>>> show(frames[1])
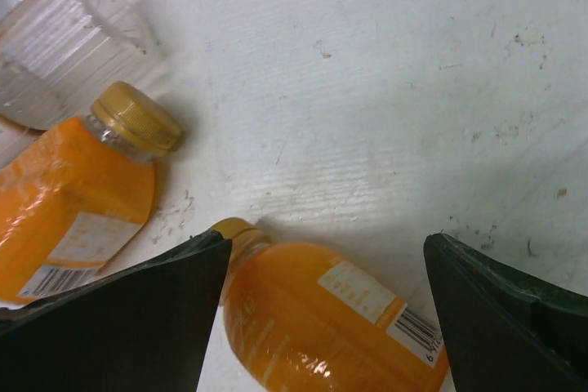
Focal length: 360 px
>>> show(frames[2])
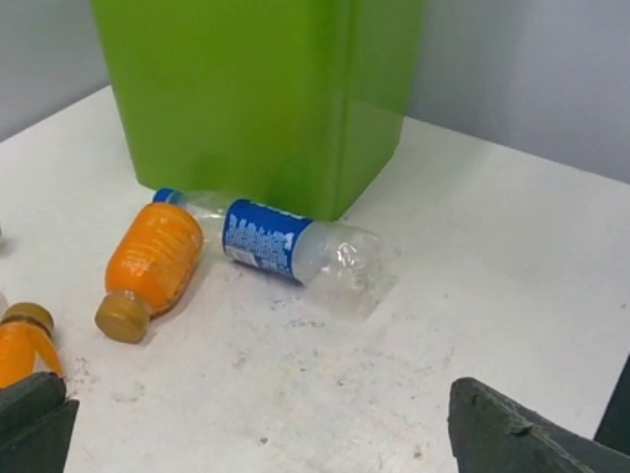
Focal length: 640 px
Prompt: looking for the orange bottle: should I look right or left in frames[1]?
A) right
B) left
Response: B

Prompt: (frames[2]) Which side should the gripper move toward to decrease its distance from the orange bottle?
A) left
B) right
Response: A

